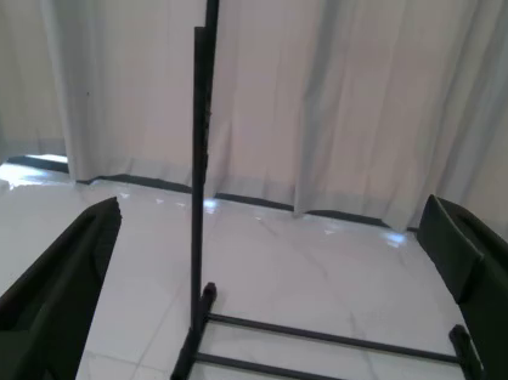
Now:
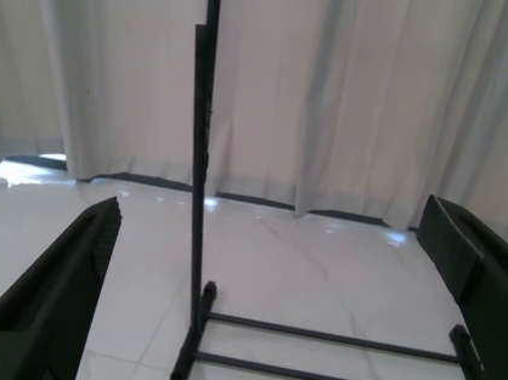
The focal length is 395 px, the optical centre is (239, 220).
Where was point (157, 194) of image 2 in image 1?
[156, 196]
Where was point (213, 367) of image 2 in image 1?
[213, 368]
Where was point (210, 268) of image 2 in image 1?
[210, 269]
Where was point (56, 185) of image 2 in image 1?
[56, 186]
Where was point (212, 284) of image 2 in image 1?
[211, 285]
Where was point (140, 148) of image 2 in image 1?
[139, 150]
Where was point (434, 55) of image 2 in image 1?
[432, 55]
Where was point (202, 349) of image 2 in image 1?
[202, 350]
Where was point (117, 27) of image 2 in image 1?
[116, 29]
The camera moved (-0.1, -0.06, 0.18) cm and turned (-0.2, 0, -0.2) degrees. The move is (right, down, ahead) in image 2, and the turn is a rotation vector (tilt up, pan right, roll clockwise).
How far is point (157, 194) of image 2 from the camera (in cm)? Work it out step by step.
In image 1: (156, 196)
Lens distortion: small
Without the rotation = (156, 196) rotated by (0.2, 0, 0.2) degrees = (156, 194)
Parallax in x = 156 - 157 = -1 px, too small to triangulate
Depth by eye: about 167.4 cm
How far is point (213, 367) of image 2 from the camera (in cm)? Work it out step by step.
In image 1: (213, 368)
Lens distortion: small
Without the rotation = (213, 368) rotated by (0.2, 0, 0.2) degrees = (213, 366)
Parallax in y = 366 - 367 = -1 px, too small to triangulate
Depth by eye: about 94.7 cm
